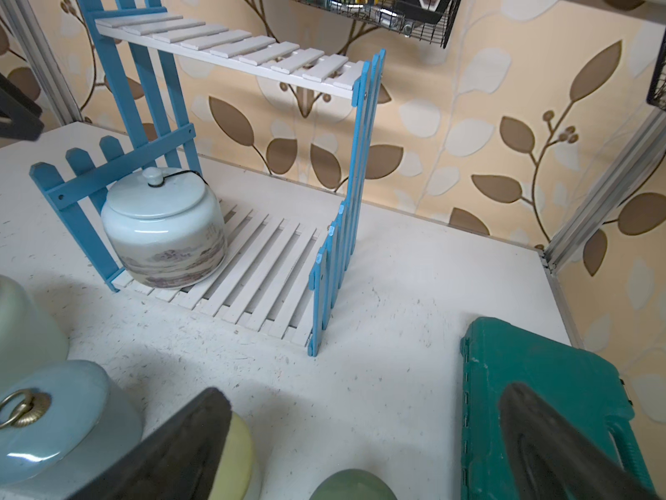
- How much distance lies between the spot at pixel (46,385) and the spot at pixel (533,377), point to point? Measure in centimeters. Leave out the unit.
= 47.2
- Note to self: check how much farther the spot at pixel (107,123) is from the camera than the spot at pixel (231,457). Measure in centimeters. Leave out the unit.
= 50.0
- What is the distance between the spot at pixel (595,184) and the spot at pixel (112,121), measured point to point? Measure in centimeters. Leave out the unit.
= 106.4
- Along the viewing direction, how far away is the spot at pixel (533,377)? Measure in centimeters. Leave out the unit.
= 31.5
- need distance the spot at pixel (231,457) to the spot at pixel (366,370)
Measure in centimeters. Leave out the unit.
= 18.5
- If I'm looking through this camera, how far away is the spot at pixel (46,385)? Measure in centimeters. Leave out the unit.
= 24.8
